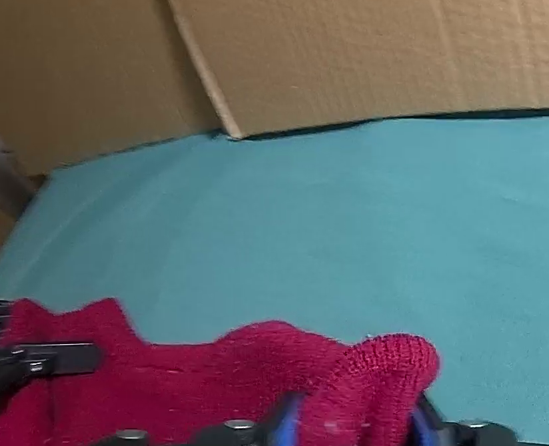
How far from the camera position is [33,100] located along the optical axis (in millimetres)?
553

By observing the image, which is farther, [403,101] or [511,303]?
[403,101]

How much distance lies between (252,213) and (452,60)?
0.548 feet

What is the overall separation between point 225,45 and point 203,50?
0.022m

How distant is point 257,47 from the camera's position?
32.5cm

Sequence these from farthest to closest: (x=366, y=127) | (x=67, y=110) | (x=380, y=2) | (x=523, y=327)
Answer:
(x=67, y=110)
(x=366, y=127)
(x=380, y=2)
(x=523, y=327)

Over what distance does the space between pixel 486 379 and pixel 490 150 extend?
13.8cm

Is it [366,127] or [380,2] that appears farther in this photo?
[366,127]

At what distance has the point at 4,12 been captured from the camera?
1.488 ft

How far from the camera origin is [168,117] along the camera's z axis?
45.5cm

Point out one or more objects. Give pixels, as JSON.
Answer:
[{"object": "red sweater", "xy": [231, 381]}]

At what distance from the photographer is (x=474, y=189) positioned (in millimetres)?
254

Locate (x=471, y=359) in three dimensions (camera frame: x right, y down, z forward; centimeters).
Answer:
(8.4, 5.8, 19.6)

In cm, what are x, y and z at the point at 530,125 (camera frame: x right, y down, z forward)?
(14.6, -6.2, 26.0)

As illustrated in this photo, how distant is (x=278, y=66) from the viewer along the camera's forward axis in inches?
12.93

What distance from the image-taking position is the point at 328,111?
1.106ft

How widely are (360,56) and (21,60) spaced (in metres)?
0.413

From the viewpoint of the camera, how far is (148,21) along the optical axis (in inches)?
14.54
